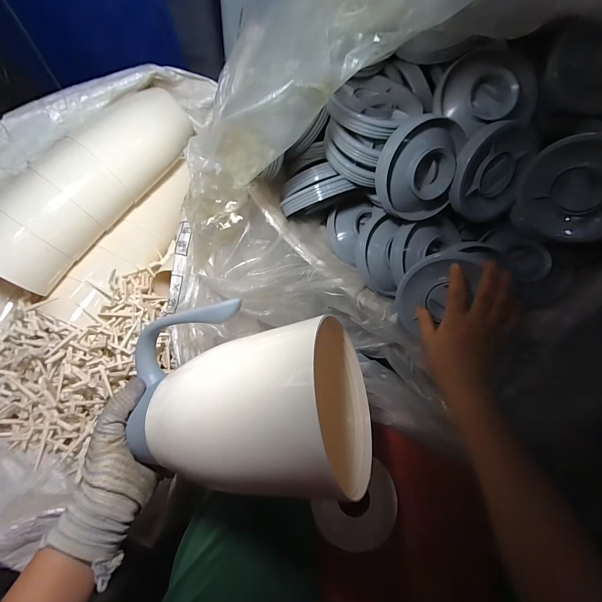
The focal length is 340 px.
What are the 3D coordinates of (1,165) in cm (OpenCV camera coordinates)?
(-45.9, -21.0, 50.2)

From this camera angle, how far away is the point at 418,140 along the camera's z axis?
1.422ft

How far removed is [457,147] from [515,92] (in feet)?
0.38

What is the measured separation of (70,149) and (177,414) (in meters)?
0.46

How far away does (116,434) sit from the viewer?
1.045ft

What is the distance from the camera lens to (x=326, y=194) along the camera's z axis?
51.2cm

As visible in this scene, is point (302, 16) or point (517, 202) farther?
point (517, 202)

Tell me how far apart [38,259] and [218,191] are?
28.2 centimetres

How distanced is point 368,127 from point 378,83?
0.361 feet

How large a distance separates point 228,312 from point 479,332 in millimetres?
302

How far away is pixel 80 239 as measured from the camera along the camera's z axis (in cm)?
51.7

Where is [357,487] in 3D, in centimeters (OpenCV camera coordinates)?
(4.7, 15.4, 29.3)

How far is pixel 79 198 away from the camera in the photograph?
1.636ft

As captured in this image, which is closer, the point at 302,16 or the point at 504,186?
the point at 302,16

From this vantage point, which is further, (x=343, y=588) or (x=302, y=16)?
(x=343, y=588)

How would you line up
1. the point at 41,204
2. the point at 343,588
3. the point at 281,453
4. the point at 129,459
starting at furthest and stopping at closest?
the point at 41,204 → the point at 343,588 → the point at 129,459 → the point at 281,453

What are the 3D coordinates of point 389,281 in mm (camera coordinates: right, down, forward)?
(140, -34, 533)

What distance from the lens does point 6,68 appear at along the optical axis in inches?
20.53

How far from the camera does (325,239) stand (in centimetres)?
58.0

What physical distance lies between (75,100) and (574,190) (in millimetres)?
756

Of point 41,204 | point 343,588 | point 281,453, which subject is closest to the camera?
point 281,453

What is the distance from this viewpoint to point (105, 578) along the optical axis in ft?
0.99

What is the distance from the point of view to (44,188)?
48.1 cm
